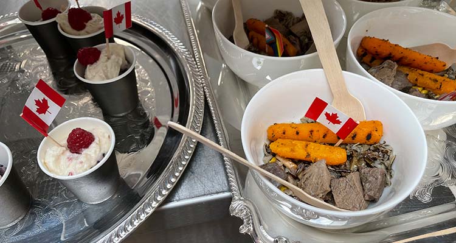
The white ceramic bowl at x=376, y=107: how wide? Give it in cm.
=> 13.3 centimetres
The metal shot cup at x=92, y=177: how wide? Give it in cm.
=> 6.5 centimetres
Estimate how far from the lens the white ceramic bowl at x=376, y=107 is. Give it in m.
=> 0.360 metres
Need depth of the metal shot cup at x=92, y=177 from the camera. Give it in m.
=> 0.346 metres
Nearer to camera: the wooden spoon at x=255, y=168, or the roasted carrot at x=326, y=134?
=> the wooden spoon
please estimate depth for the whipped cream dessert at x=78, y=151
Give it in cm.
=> 35.4 centimetres
